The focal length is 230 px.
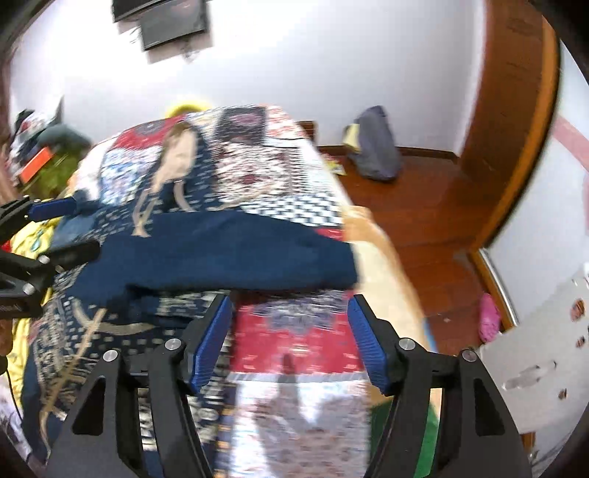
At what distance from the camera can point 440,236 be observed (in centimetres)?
100.8

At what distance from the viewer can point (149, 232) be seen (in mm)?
305

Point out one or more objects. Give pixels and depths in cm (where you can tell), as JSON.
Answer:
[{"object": "white cabinet", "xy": [545, 349]}, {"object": "pink slipper", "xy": [490, 324]}, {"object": "grey bag", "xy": [376, 151], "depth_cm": 120.8}, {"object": "wooden floor", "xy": [423, 206], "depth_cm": 115.7}, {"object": "red patchwork bedspread", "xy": [295, 331], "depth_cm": 22.9}]

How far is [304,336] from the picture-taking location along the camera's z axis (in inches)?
8.79

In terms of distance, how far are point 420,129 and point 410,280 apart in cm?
124.5

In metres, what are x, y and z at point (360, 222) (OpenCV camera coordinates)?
(0.122, -0.033, 0.362)

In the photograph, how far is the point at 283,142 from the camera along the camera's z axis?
0.57 metres

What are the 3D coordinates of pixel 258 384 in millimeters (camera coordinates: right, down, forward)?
(-28, 139, 191)

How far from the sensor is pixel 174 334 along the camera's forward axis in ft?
0.73

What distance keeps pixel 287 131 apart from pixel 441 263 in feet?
2.95

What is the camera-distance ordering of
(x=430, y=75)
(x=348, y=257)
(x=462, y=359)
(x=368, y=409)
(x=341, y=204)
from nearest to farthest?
(x=462, y=359) → (x=368, y=409) → (x=348, y=257) → (x=341, y=204) → (x=430, y=75)

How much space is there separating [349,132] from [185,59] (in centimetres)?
110.2

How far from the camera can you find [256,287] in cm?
23.8

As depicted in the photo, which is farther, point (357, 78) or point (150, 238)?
point (357, 78)

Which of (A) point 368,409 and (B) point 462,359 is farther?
(A) point 368,409

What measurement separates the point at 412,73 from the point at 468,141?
0.76 metres

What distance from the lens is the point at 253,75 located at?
1045 millimetres

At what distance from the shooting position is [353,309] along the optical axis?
106 mm
